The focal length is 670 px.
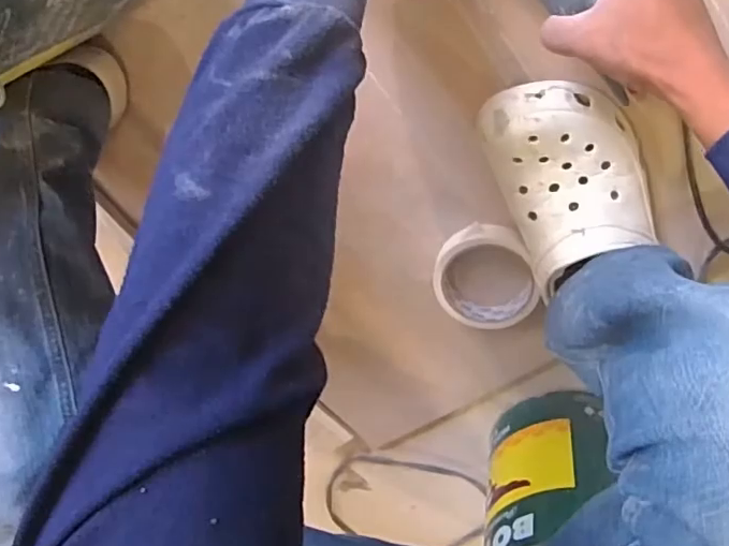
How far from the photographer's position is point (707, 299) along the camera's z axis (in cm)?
25.2

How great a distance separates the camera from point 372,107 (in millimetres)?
542

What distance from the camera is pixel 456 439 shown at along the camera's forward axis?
734 millimetres

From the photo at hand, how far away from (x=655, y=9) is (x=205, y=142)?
27.0 cm

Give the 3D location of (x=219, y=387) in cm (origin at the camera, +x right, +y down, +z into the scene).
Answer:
(-4.7, 3.7, 20.9)

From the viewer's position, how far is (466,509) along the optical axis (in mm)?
791

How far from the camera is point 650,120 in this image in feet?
1.645

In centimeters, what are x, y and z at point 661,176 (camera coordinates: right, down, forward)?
(25.0, -8.1, 51.9)

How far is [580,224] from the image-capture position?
0.482 metres

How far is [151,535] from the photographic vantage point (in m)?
0.175

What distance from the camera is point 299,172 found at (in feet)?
0.808

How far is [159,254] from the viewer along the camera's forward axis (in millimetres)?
220

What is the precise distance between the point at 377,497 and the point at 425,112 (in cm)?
50.7

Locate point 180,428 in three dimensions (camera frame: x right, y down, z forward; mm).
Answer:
(-57, 47, 193)
